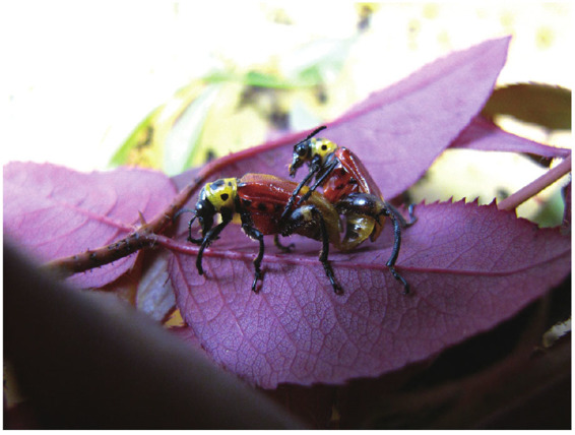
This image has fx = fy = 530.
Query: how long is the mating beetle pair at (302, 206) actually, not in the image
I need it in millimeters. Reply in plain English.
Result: Measured along its longest side, the mating beetle pair at (302, 206) is about 21 mm.
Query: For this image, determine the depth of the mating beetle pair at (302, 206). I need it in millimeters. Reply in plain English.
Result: The range from the camera to the mating beetle pair at (302, 206) is 50 mm.
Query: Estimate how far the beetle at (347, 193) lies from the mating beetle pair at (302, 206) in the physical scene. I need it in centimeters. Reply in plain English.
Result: The distance of the mating beetle pair at (302, 206) from the beetle at (347, 193) is about 0.7 cm.
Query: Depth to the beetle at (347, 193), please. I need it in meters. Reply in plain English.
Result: In camera coordinates, the beetle at (347, 193) has a depth of 0.054 m.
